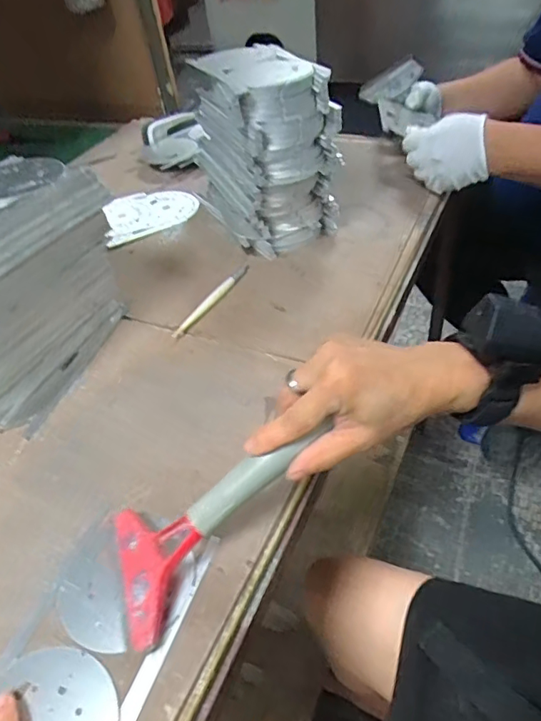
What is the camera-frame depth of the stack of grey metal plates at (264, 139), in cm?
65.0
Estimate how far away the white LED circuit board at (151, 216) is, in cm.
74.8
